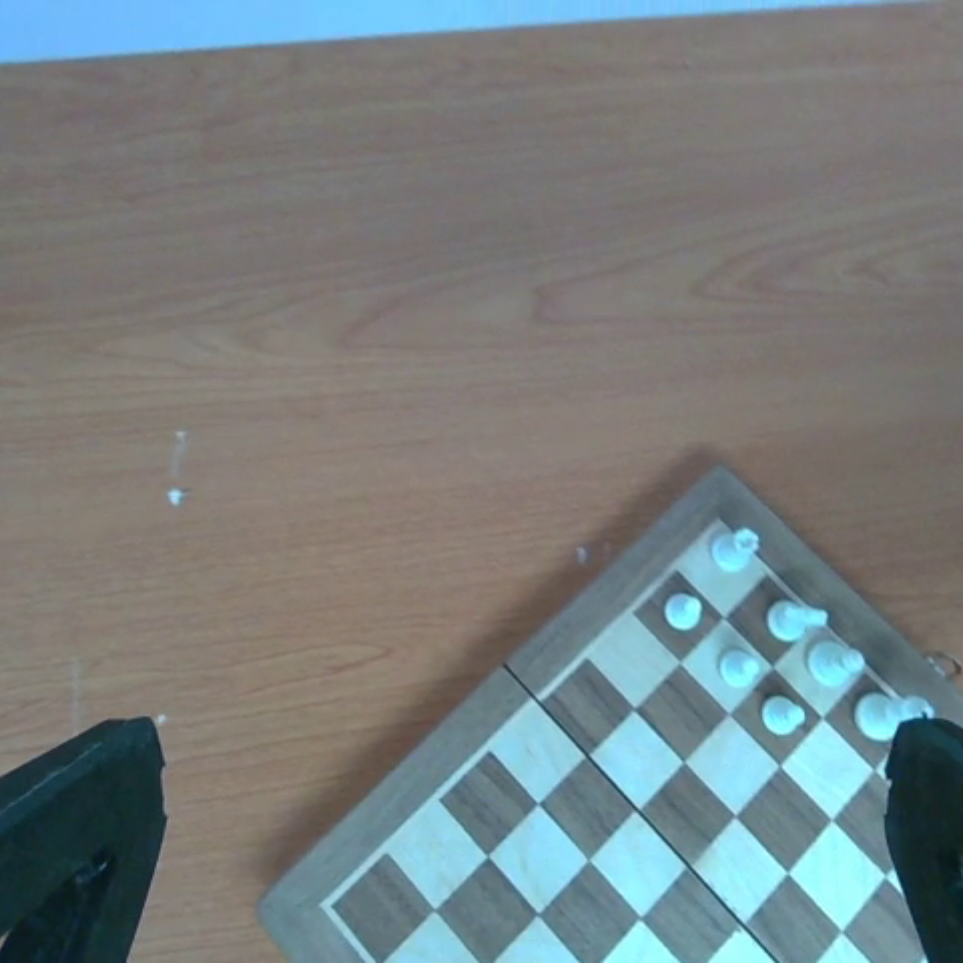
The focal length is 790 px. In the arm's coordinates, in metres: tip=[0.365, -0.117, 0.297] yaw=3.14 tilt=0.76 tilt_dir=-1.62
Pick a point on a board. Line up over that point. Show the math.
Board: at (604, 811)
Where the gripper would land: (498, 754)
Error right in the picture: about 0.045 m
Error up in the picture: about -0.024 m
Picture right, in the arm's axes = (cos(yaw), sin(yaw)) = (cos(3.14), sin(3.14)) = (-1.000, 0.002)
Picture up, in the arm's axes = (-sin(yaw), cos(yaw)) = (-0.002, -1.000)
Move = error right * picture right + error up * picture up = 0.045 * (-1.000, 0.002) + (-0.024) * (-0.002, -1.000) = (-0.045, 0.024) m
New position = tip + move = (0.365, -0.117) + (-0.045, 0.024) = (0.320, -0.093) m
Length of the move = sqrt((-0.045)^2 + 0.024^2) = 0.051 m
Lined up before the move (within 0.02 m)? 0.051 >= 0.02, so no
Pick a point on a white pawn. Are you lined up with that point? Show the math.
White pawn: at (877, 713)
Where the gripper would land: (498, 754)
Error right in the picture: about 0.166 m
Error up in the picture: about 0.016 m
Picture right, in the arm's axes = (cos(yaw), sin(yaw)) = (cos(3.14), sin(3.14)) = (-1.000, 0.002)
Picture up, in the arm's axes = (-sin(yaw), cos(yaw)) = (-0.002, -1.000)
Move = error right * picture right + error up * picture up = 0.166 * (-1.000, 0.002) + 0.016 * (-0.002, -1.000) = (-0.166, -0.016) m
New position = tip + move = (0.365, -0.117) + (-0.166, -0.016) = (0.199, -0.133) m
Length of the move = sqrt((-0.166)^2 + (-0.016)^2) = 0.167 m
Lined up (within 0.02 m)? 0.167 >= 0.02, so no
